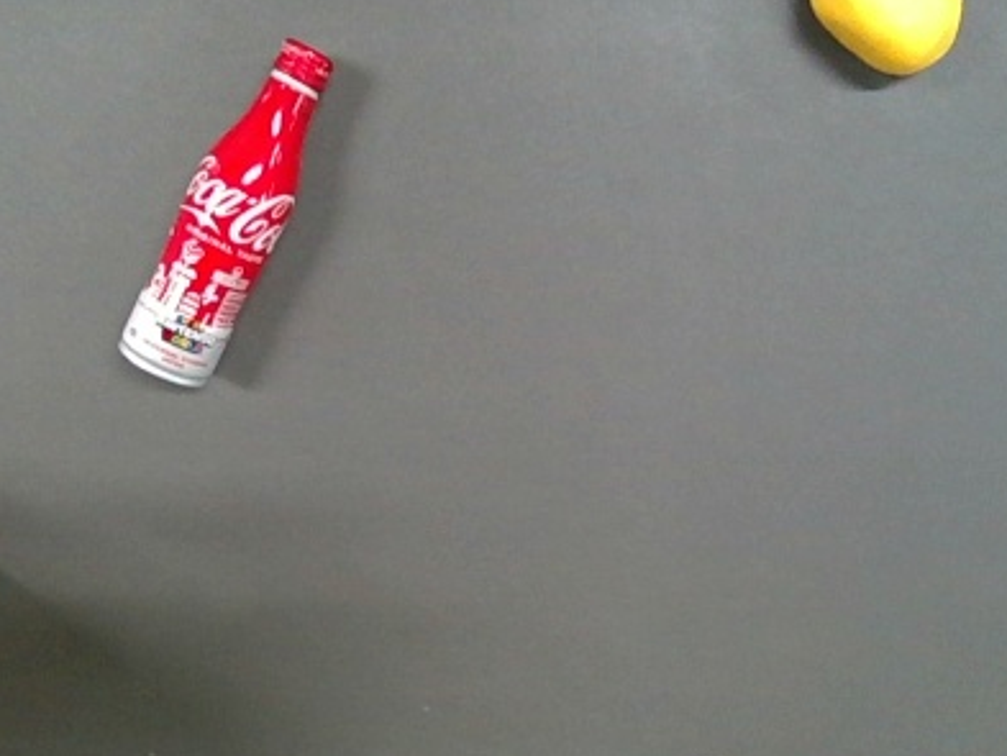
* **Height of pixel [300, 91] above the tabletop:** 36 mm
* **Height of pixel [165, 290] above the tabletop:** 51 mm
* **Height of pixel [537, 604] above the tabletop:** 0 mm
